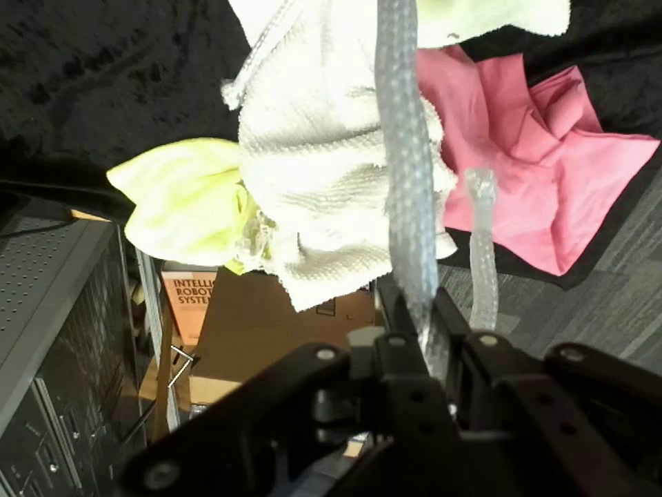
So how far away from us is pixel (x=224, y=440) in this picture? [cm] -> 9.1 centimetres, roughly.
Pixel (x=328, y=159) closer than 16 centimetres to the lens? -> Nope
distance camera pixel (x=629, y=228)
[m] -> Close to 1.748 metres.
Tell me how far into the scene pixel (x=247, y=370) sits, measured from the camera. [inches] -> Pixel (x=247, y=370) sits about 34.5 inches away.
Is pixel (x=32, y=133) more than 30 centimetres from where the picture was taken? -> Yep
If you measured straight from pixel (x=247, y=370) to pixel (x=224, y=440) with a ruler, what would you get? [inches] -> Estimated: 32.1 inches.
